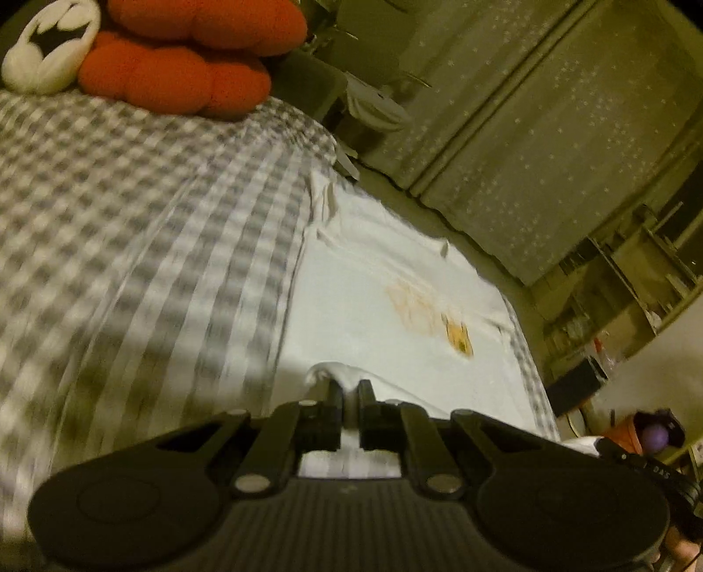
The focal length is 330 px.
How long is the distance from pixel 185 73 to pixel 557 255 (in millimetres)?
2391

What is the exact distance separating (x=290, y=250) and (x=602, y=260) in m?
2.398

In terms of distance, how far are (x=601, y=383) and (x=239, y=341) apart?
64.59 inches

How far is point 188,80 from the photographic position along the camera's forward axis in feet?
1.075

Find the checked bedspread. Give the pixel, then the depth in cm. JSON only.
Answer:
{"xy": [132, 264], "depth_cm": 20.3}

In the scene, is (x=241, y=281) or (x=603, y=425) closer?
(x=241, y=281)

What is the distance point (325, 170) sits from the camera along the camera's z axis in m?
0.482

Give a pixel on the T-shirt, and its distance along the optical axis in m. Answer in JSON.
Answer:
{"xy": [387, 317], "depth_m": 0.329}

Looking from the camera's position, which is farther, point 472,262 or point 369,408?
point 472,262

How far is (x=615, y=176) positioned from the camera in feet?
4.976

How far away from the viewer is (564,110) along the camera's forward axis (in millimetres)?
1356

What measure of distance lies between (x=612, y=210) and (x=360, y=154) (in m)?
1.796

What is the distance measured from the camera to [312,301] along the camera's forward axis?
0.906ft

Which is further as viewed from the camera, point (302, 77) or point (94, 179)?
point (302, 77)

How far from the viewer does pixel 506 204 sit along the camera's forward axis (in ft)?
6.012

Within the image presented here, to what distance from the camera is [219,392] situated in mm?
185

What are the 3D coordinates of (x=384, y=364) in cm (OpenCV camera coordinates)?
(3.2, 4.6, 28.4)

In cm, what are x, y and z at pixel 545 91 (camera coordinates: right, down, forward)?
(113.1, -125.8, 131.6)

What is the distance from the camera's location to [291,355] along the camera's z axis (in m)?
0.232
